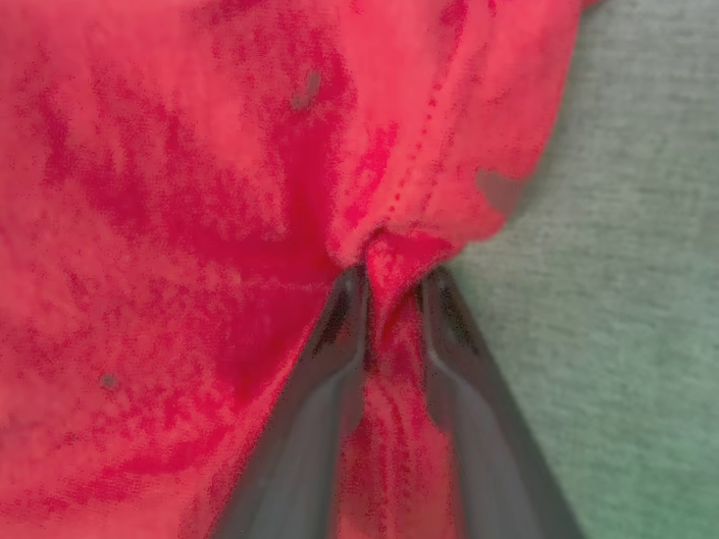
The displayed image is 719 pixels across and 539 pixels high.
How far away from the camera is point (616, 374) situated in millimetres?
83

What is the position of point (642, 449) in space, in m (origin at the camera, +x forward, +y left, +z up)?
(0.083, -0.048, -0.031)

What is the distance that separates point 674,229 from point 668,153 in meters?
0.012

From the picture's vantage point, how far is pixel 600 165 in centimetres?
8.0

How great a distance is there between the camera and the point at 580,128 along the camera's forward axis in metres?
0.080

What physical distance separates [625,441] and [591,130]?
5.3 centimetres

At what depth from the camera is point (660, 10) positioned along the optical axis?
0.075 m

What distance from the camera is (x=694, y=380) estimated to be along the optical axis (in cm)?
7.9

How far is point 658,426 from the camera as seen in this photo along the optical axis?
0.267 ft

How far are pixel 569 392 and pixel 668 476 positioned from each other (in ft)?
0.071

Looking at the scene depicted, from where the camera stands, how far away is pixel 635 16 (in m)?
0.076

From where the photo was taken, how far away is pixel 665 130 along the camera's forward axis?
0.076m

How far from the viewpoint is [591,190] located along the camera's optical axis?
0.264ft

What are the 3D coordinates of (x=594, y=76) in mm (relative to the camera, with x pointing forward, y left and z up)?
(79, -39, 32)

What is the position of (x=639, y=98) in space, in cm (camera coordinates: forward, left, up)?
(7.7, -4.6, 2.8)

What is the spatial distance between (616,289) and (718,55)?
41 mm
